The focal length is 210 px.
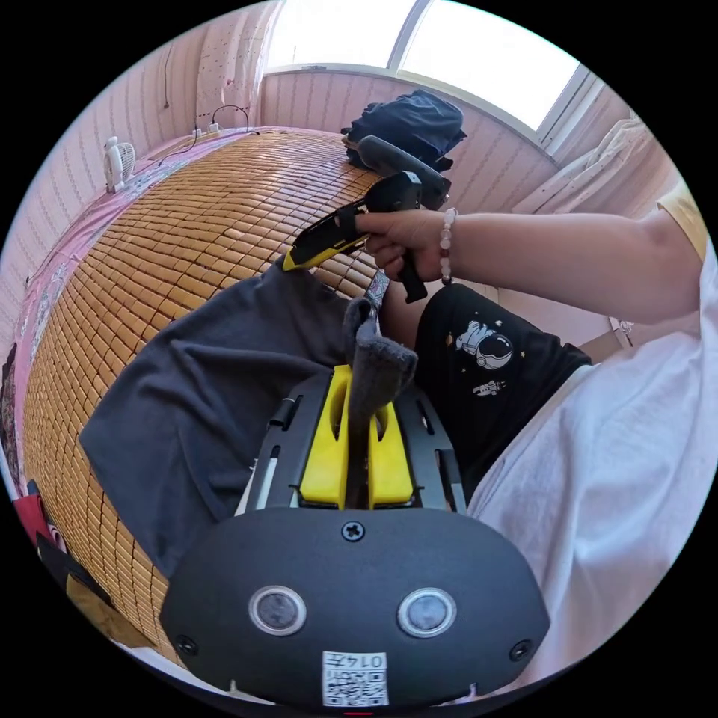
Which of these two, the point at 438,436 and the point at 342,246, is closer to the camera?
the point at 438,436

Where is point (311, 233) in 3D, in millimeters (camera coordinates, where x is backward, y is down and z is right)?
(-198, -143, -54)

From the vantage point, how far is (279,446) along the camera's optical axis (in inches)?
2.90

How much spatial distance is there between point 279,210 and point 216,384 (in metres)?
0.323

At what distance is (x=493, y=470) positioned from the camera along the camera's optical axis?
6.40 inches

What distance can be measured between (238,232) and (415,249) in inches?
11.43

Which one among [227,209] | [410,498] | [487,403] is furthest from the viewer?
[227,209]

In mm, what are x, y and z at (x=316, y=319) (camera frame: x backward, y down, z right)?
(-234, -53, -51)

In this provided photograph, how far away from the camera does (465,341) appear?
22.4 centimetres

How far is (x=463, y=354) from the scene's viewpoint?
222 millimetres

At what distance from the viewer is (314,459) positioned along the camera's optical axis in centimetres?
7.0

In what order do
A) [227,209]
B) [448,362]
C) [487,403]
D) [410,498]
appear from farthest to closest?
1. [227,209]
2. [448,362]
3. [487,403]
4. [410,498]

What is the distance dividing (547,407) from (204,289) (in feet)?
1.382

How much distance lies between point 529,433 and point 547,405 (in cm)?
3.3

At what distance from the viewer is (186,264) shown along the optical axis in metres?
0.232

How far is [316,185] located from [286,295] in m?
0.332

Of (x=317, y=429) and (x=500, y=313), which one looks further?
(x=500, y=313)

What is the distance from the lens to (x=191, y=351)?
0.174 metres

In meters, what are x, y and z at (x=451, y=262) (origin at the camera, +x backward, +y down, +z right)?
(-0.176, -0.098, 0.086)

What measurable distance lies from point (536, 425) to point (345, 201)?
0.470 m

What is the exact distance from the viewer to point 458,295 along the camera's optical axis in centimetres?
25.3

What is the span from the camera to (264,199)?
0.308 metres

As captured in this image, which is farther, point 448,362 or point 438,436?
point 448,362
